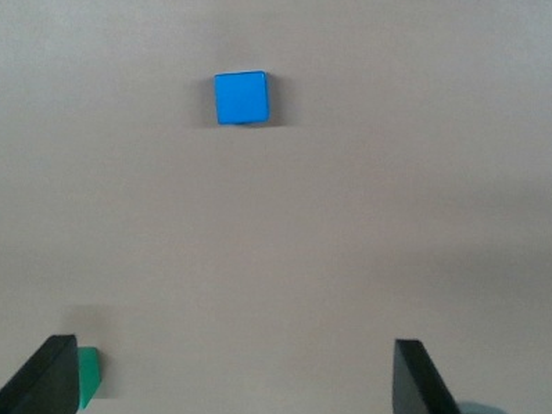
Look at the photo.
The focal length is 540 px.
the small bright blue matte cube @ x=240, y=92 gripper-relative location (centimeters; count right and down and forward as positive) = [-2.1, -8.1, 37.2]
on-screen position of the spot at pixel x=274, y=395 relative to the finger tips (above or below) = below
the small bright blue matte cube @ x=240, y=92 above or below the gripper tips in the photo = above
